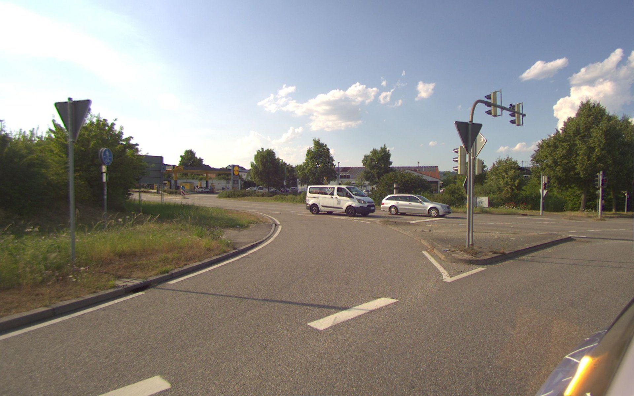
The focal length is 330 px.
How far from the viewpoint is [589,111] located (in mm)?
28752

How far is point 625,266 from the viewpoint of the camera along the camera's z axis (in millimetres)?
6744

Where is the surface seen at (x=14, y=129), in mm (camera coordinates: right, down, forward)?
(-11347, -2366, 12464)

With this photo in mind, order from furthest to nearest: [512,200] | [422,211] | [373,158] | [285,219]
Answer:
1. [373,158]
2. [512,200]
3. [422,211]
4. [285,219]

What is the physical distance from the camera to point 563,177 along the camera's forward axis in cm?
2922

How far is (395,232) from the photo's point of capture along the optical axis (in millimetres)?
12398

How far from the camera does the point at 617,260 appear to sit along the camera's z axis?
24.6 ft

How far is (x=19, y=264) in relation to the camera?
5.33 metres

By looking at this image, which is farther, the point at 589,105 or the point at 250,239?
the point at 589,105

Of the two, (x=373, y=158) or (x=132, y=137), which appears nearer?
(x=132, y=137)

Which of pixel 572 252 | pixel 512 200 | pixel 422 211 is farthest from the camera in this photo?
pixel 512 200

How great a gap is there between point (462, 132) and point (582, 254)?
4.21m

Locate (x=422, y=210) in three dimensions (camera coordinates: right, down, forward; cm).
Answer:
(737, 104, 2195)

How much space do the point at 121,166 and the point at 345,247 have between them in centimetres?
1470

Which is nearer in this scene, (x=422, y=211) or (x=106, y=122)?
(x=106, y=122)

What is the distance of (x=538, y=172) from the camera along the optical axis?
32323mm

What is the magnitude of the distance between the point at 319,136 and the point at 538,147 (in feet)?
98.7

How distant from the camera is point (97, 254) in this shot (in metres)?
6.50

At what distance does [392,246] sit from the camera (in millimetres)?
9272

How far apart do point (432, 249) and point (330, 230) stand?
5344 millimetres

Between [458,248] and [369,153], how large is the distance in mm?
44248

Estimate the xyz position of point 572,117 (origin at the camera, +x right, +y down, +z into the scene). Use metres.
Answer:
(23.95, -6.82, 30.23)

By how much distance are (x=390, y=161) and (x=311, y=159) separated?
41.0ft
